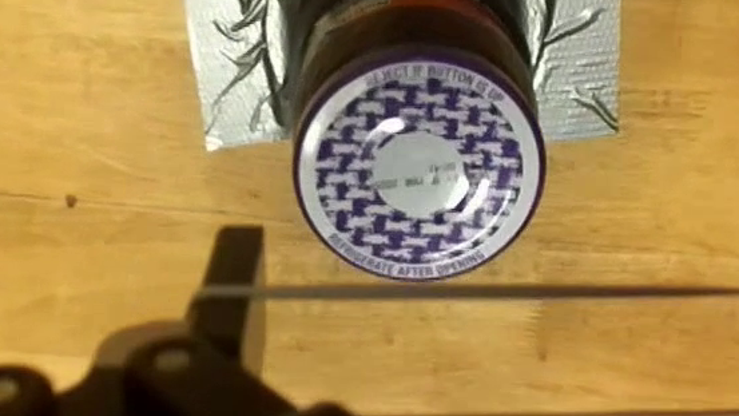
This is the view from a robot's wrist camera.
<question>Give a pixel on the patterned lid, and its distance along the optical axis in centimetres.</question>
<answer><421, 166>, 24.3 cm</answer>
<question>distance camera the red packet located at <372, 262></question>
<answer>not visible</answer>
